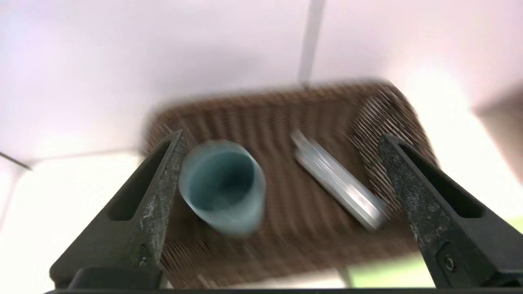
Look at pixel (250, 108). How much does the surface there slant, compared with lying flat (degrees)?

84 degrees

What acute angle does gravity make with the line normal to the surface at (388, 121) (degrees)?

71 degrees

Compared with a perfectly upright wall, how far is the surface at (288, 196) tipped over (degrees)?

89 degrees

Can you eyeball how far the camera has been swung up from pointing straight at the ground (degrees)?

28 degrees

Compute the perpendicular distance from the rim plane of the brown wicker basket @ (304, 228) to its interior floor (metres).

0.090 m

